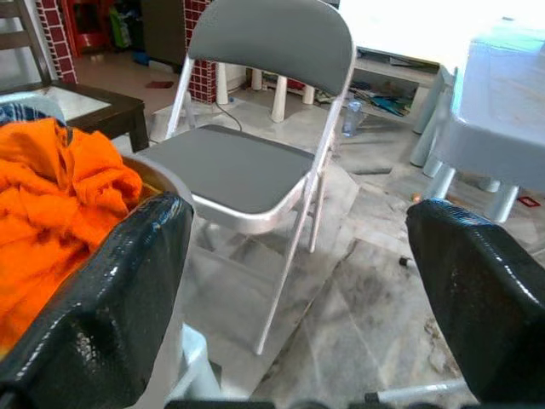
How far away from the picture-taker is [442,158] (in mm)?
337

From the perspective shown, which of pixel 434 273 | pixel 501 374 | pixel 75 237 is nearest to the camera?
pixel 501 374

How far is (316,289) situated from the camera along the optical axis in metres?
1.108

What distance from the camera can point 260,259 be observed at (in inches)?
46.33

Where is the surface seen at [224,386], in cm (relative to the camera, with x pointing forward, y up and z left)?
(84.7, -45.2, 11.7)

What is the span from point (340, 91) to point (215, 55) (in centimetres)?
35.7

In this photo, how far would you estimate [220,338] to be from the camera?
939 millimetres

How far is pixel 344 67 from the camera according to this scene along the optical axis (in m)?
0.789

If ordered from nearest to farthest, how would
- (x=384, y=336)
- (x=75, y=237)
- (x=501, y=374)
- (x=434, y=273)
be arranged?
1. (x=501, y=374)
2. (x=434, y=273)
3. (x=75, y=237)
4. (x=384, y=336)

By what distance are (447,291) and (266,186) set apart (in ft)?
2.286

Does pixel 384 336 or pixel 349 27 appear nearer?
pixel 349 27

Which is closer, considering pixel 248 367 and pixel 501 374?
pixel 501 374

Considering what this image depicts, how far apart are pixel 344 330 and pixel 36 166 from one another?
88.7cm

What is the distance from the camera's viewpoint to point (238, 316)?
99.7 centimetres

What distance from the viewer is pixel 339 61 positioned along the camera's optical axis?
793 millimetres

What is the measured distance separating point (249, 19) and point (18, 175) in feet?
2.408

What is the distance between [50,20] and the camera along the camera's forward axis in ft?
3.933

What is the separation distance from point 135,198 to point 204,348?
0.358 metres

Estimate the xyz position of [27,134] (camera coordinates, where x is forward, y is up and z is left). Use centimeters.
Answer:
(35.8, 7.0, 25.4)

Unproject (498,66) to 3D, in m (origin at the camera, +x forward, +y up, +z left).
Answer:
(0.462, 0.181, -0.305)

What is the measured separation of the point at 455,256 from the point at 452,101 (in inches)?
12.80

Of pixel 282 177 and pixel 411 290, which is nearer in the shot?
pixel 282 177

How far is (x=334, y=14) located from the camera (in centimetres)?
78.5
